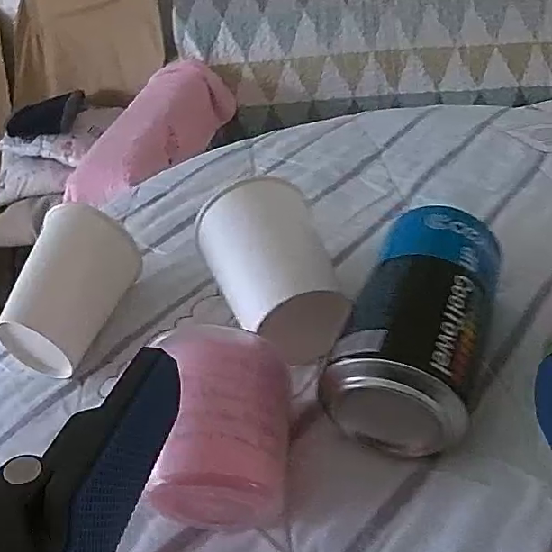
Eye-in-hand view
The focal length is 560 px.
[request] Does a 10 cm opening suffice to grasp the blue-and-black can across its width?
[reply] yes
[request] Straight-line distance, the blue-and-black can at pixel (402, 375) to the pink cup at pixel (217, 476)? Answer in cm.
[reply] Somewhere around 7.8 cm.
[request] How far into the scene is the pink cup, counting from the camera? Answer in cm.
[reply] It's 17.9 cm away.
